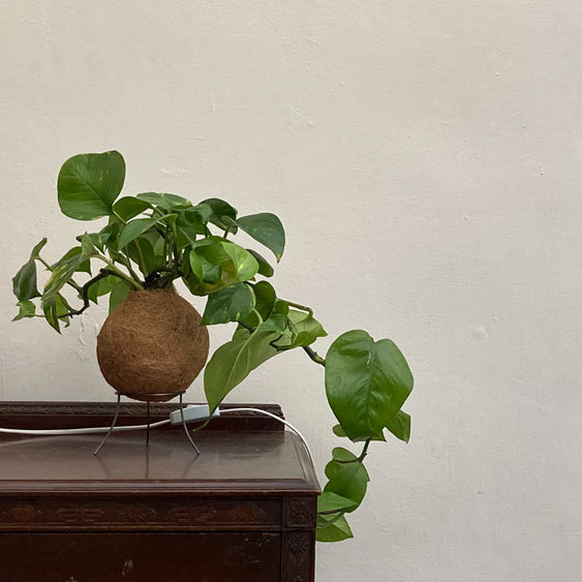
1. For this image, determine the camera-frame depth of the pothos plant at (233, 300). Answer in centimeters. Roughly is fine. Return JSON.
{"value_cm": 163}
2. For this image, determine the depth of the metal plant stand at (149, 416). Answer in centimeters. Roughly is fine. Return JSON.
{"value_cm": 175}
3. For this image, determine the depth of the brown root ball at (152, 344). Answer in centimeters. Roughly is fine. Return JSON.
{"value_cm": 165}
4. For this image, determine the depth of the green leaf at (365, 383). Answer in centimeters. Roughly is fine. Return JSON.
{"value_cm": 165}
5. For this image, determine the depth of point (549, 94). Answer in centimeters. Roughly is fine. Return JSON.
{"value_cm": 216}
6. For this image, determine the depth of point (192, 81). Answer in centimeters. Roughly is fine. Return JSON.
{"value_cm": 207}
